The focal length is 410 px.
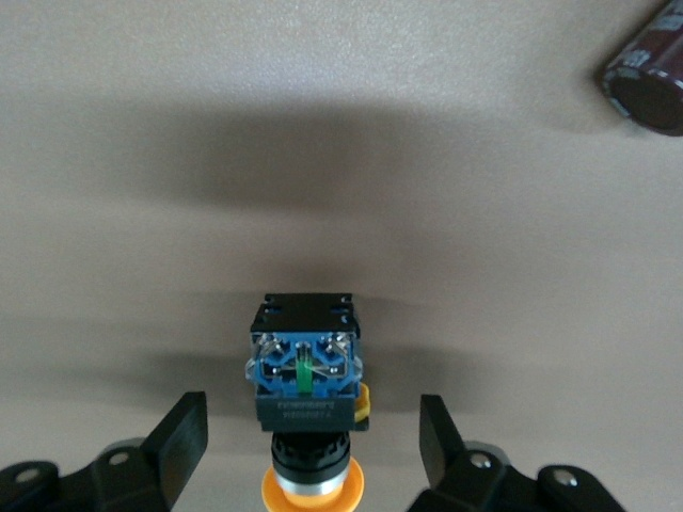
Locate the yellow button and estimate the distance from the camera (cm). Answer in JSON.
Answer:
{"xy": [310, 394], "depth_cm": 13.3}

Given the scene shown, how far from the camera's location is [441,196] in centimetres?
13.9

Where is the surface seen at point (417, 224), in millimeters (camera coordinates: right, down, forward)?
(25, -11, 143)

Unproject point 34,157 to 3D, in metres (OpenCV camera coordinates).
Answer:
(-0.101, -0.033, 0.133)

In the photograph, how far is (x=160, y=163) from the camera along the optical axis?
5.28 inches

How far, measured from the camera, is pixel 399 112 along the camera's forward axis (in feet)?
0.43

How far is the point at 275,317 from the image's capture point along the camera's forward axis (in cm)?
13.3

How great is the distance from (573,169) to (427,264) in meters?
0.06

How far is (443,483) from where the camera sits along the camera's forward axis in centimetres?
9.9

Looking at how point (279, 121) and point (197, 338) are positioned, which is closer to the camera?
point (279, 121)

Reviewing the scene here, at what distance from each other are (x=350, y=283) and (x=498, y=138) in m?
0.07

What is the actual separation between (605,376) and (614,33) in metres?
0.13

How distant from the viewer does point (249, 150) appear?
13.3 centimetres

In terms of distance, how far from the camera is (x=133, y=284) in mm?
149

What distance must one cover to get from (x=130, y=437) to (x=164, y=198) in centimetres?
10.7

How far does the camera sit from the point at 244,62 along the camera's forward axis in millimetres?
124

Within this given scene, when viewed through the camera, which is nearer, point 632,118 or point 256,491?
point 632,118

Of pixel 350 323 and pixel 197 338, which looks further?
pixel 197 338
